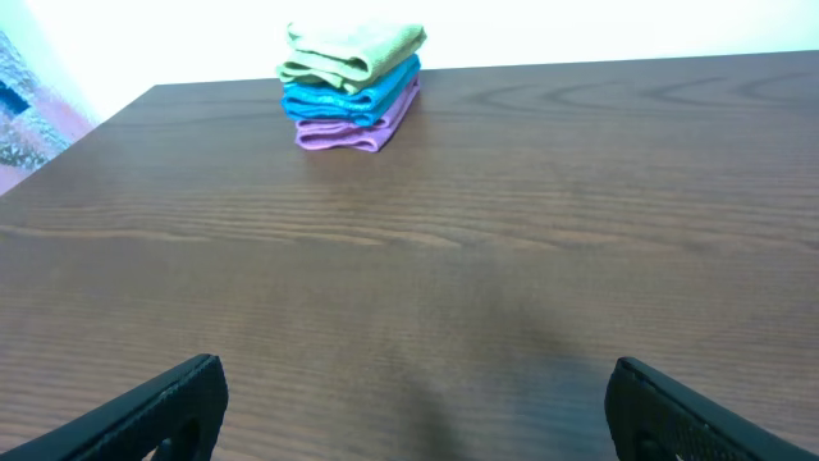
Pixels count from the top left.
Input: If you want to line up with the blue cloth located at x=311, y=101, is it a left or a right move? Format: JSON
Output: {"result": "left"}
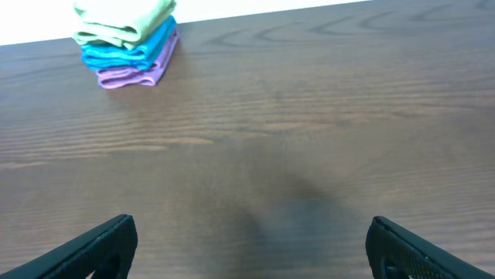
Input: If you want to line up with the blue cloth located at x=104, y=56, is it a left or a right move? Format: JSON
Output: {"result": "left"}
